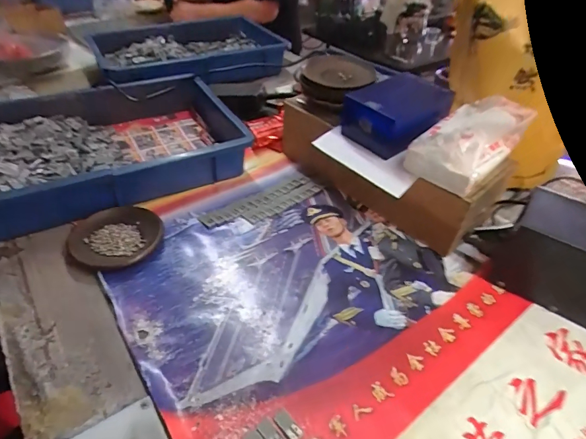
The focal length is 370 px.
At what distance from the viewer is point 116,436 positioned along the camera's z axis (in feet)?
1.051

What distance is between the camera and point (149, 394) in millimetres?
352

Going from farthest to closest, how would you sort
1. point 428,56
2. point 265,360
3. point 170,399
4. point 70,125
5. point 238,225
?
point 428,56 > point 70,125 > point 238,225 > point 265,360 > point 170,399

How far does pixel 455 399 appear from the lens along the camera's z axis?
37.2 cm

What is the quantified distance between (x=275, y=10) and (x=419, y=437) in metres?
1.202

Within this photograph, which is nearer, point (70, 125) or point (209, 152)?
point (209, 152)

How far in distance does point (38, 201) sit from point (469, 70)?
0.620m

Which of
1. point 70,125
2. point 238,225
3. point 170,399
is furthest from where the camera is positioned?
point 70,125

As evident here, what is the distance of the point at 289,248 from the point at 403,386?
22.0 cm

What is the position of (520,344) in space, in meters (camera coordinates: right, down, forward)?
(0.251, 0.138, 0.418)

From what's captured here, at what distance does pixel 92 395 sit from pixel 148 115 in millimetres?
571

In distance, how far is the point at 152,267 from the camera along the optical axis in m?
0.470

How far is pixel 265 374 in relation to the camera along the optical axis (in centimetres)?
37.7

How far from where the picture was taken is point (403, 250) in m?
0.521

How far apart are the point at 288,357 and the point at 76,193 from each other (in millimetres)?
344

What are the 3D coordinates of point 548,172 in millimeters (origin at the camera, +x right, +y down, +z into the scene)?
(415, -76, 612)

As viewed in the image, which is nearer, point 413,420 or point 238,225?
point 413,420

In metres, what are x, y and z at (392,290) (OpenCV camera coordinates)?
(0.124, 0.089, 0.467)

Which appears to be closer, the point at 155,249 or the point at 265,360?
the point at 265,360

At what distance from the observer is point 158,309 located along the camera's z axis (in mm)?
425

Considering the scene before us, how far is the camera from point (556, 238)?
418 millimetres

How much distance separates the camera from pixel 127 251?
47.9cm

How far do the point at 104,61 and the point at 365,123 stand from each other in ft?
2.746
